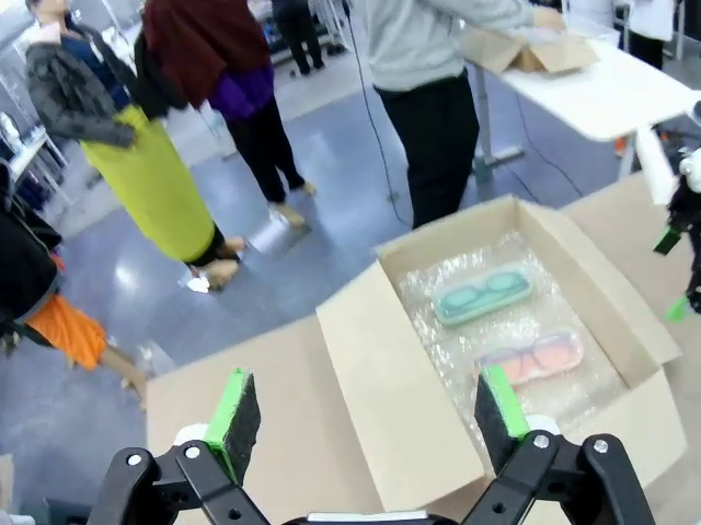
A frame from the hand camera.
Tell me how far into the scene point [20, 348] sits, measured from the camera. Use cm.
around 223 cm
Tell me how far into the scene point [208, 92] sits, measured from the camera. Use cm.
around 146 cm
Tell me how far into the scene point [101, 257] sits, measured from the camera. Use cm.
around 272 cm
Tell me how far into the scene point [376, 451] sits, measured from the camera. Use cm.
around 45 cm
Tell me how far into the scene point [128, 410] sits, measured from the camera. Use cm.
around 165 cm
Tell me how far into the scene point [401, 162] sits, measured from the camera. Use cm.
around 247 cm
